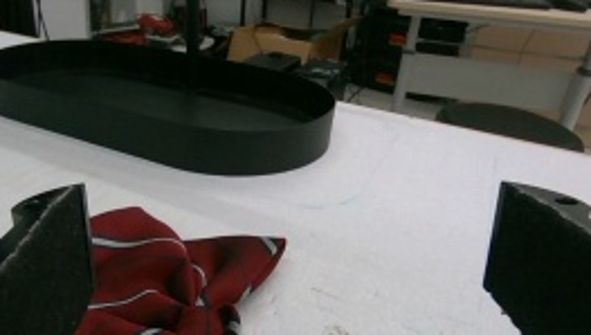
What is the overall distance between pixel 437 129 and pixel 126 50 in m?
0.294

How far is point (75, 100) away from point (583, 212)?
29.7 cm

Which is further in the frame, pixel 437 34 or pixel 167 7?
pixel 167 7

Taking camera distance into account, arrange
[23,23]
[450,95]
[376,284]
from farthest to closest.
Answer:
1. [450,95]
2. [23,23]
3. [376,284]

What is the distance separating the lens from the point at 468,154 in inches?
14.86

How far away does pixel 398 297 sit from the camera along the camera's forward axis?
8.34 inches

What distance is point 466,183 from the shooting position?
329mm

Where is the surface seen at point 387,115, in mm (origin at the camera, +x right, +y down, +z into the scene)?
(78, -45, 441)

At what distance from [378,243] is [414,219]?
38 millimetres

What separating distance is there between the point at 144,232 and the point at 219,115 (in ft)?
0.625

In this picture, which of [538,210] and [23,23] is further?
[23,23]

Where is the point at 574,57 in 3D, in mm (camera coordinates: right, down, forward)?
(1139, -452, 2182)

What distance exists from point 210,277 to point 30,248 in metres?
0.129

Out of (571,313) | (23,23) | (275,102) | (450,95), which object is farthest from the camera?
(450,95)

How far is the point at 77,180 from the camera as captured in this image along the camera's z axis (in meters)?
0.269

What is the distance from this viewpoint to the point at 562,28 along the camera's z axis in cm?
133.6

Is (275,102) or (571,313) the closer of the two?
(571,313)

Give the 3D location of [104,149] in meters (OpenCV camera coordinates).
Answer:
(-0.126, -0.012, 0.311)

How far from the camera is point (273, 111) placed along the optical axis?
414 millimetres

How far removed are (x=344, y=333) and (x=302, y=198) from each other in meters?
0.105

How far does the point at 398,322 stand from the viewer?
0.197m

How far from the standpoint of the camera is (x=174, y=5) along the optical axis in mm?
3507

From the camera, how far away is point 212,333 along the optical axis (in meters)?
0.156
